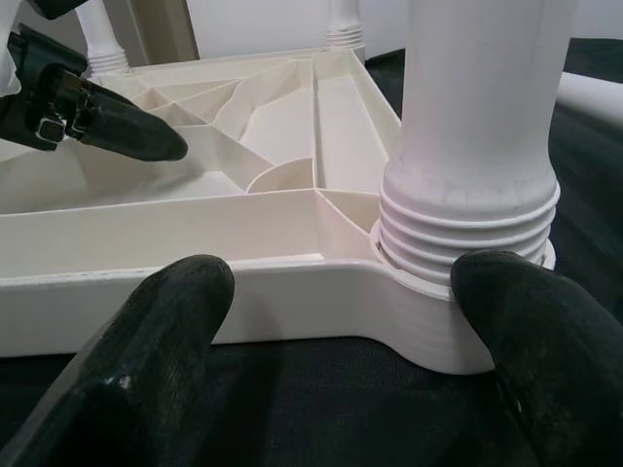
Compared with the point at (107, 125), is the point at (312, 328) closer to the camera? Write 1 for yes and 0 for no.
1
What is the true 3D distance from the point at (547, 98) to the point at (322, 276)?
74 millimeters
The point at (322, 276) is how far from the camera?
121 millimeters
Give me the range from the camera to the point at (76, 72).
184 millimeters
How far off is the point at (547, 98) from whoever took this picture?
85 millimeters
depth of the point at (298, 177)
192 millimeters
